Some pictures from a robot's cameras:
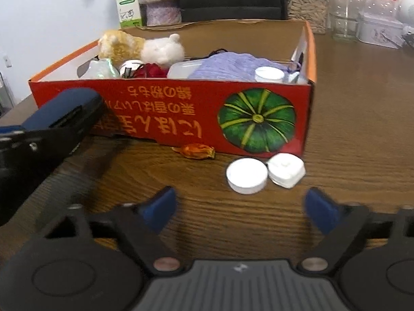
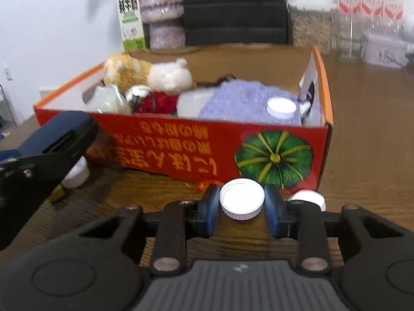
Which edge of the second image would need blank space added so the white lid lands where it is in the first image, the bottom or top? top
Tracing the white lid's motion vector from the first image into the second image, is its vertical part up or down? up
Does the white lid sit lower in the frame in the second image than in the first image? no
